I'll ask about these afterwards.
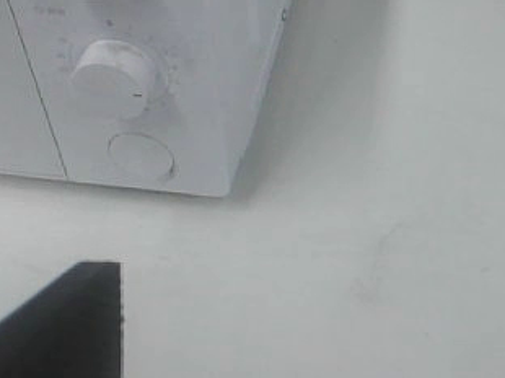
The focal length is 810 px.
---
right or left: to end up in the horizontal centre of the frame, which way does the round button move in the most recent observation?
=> right
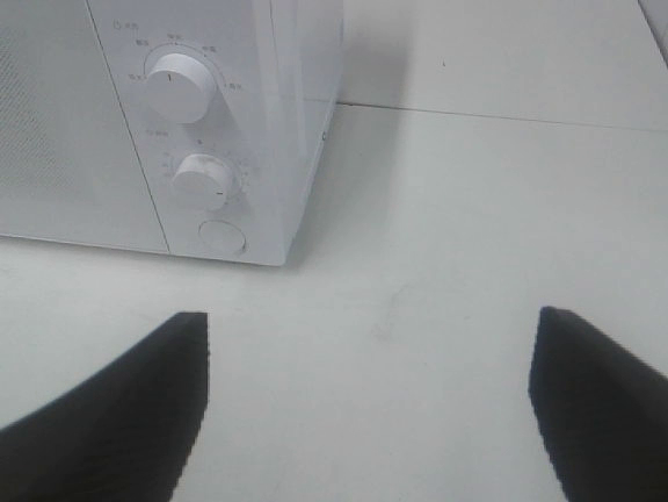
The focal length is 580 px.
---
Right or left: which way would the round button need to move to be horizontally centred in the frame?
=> right
